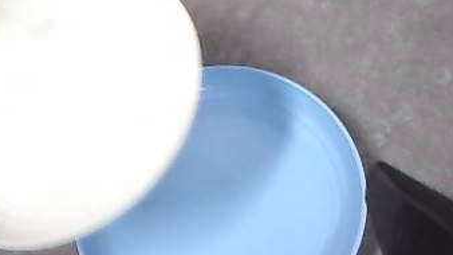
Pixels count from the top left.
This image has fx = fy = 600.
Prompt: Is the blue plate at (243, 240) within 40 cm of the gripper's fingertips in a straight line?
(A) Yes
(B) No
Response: A

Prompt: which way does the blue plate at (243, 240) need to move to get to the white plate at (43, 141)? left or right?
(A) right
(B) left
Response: B

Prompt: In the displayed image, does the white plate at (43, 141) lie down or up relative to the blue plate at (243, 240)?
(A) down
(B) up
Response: B

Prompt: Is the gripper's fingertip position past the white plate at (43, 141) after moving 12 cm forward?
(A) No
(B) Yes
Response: A

